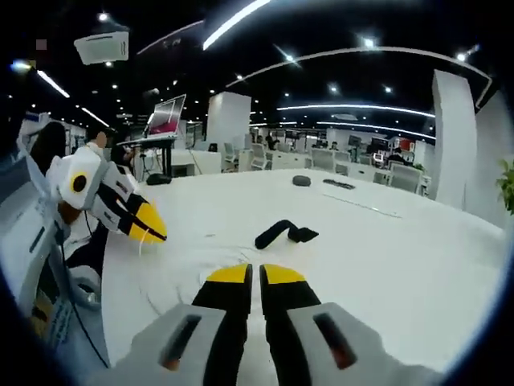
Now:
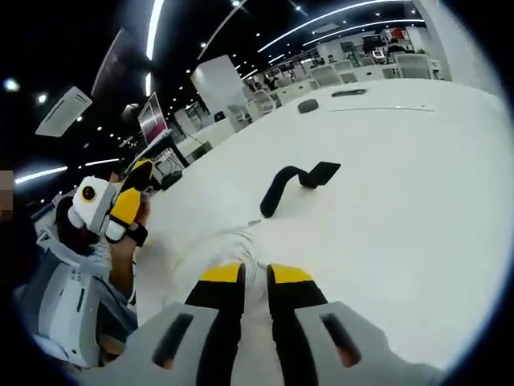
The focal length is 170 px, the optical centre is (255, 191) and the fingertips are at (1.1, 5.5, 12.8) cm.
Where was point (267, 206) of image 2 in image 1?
[262, 241]
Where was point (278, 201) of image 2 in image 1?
[271, 241]
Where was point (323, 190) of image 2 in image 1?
[303, 246]
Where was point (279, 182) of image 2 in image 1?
[276, 228]
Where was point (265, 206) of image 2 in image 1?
[260, 240]
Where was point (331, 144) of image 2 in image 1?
[314, 218]
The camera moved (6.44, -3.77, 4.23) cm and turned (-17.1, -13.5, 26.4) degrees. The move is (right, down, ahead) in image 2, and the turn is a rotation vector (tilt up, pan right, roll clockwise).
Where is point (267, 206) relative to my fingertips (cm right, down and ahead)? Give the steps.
Match in image 1: (262, 241)
Lens distortion: small
Corrected for the turn = (262, 241) rotated by (17.1, 13.5, -26.4) degrees = (312, 174)
Disparity in x = 312 − 267 = 45 px
Pixels from centre = 312 − 255 = 57 px
Depth = (focal length × move right − pixels from centre × move ahead) ÷ disparity = (170 × 6.44 − 57 × 4.23) ÷ 45 = (1094.8 − 241.11) ÷ 45 = 853.69 ÷ 45 = 19.0 cm
Right of the camera = (x − centre x) × depth ÷ focal length = (267 − 255) × 19.0 ÷ 170 = 1.3 cm
Down from the camera = (y − centre y) × depth ÷ focal length = (206 − 191) × 19.0 ÷ 170 = 1.7 cm
Offset = (right, down, depth) − fingertips = (1.3, 1.7, 19.0) − (1.1, 5.5, 12.8) = (0.2, -3.8, 6.2) cm
Is that point where the fingertips would close? no
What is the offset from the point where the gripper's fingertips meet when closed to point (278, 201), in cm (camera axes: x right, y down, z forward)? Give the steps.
Match in image 1: (271, 241)
Lens distortion: small
Corrected for the turn = (271, 241) rotated by (17.1, 13.5, -26.4) degrees = (321, 170)
Disparity in x = 321 − 278 = 43 px
Pixels from centre = 321 − 255 = 66 px
Depth = (focal length × move right − pixels from centre × move ahead) ÷ disparity = (170 × 6.44 − 66 × 4.23) ÷ 43 = (1094.8 − 279.18) ÷ 43 = 815.62 ÷ 43 = 19.0 cm
Right of the camera = (x − centre x) × depth ÷ focal length = (278 − 255) × 19.0 ÷ 170 = 2.6 cm
Down from the camera = (y − centre y) × depth ÷ focal length = (201 − 191) × 19.0 ÷ 170 = 1.1 cm
Offset = (right, down, depth) − fingertips = (2.6, 1.1, 19.0) − (1.1, 5.5, 12.8) = (1.5, -4.4, 6.2) cm
Is that point where the fingertips would close? no
